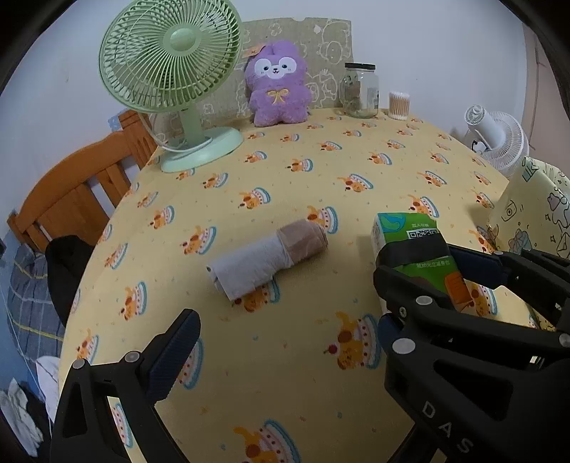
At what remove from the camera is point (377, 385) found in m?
0.103

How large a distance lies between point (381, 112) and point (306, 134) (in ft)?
0.984

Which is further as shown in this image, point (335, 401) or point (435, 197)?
point (435, 197)

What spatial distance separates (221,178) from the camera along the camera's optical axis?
0.280 metres

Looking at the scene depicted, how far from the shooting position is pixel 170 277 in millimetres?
174

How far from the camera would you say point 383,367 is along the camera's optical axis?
0.362 ft

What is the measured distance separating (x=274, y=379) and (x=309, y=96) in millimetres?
502

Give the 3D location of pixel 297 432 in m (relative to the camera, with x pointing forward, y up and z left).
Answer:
(0.091, -0.102, -0.005)

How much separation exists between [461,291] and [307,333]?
0.099m

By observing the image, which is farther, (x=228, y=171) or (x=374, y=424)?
(x=228, y=171)

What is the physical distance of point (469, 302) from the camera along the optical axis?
0.090 m

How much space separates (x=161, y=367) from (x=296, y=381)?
7.9 centimetres

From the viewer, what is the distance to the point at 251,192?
0.246 metres

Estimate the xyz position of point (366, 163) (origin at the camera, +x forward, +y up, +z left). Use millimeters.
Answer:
(269, 116, -107)

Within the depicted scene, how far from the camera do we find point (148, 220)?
239 millimetres

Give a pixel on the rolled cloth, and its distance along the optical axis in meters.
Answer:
[267, 258], 0.157 meters

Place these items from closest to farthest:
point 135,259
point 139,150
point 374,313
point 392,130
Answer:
1. point 374,313
2. point 135,259
3. point 392,130
4. point 139,150

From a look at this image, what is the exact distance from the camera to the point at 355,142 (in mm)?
322
